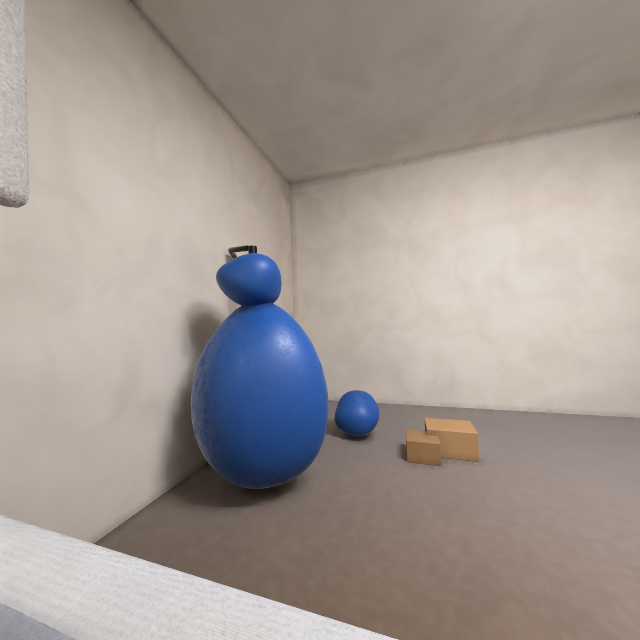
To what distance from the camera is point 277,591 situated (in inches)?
35.66

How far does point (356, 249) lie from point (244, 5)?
1996 mm

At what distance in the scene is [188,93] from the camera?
174.9 centimetres

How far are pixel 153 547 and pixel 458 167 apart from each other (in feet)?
11.856

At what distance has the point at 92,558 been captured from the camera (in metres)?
0.420

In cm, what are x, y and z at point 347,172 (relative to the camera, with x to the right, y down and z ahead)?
(31.2, -167.6, 304.3)

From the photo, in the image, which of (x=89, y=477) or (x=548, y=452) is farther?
(x=548, y=452)

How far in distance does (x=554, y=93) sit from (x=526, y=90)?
24.6 centimetres

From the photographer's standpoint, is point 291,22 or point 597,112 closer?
point 291,22

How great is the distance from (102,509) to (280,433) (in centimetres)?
83.6

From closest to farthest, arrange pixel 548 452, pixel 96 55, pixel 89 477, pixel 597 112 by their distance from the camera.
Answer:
pixel 89 477
pixel 96 55
pixel 548 452
pixel 597 112

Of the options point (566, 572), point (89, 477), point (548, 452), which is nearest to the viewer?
point (566, 572)

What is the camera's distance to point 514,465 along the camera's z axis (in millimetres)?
1620

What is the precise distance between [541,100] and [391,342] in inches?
92.28

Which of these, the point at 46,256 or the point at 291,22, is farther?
the point at 291,22

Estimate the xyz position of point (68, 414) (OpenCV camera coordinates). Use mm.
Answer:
(-1004, 377, 1070)

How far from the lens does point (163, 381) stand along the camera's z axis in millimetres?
1491

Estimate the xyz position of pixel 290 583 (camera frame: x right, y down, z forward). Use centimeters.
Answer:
(-10.3, 91.7, 93.2)

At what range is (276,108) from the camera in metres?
2.107

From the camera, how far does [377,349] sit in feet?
9.681

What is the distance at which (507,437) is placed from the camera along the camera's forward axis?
6.555ft

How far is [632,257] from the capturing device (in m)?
2.296

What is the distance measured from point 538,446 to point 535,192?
87.72 inches
